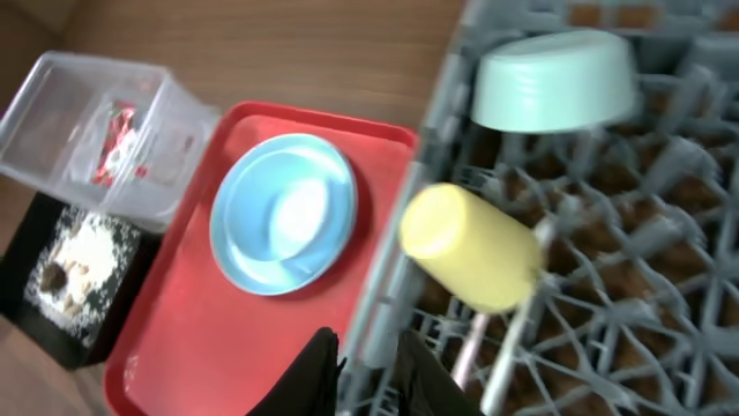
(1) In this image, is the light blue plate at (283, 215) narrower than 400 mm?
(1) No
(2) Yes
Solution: (2) Yes
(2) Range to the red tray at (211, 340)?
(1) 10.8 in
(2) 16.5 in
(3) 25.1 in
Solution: (2) 16.5 in
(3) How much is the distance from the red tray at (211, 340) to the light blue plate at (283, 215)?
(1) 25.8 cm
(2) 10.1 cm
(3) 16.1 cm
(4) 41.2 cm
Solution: (3) 16.1 cm
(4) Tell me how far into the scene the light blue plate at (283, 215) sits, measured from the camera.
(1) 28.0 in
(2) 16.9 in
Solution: (2) 16.9 in
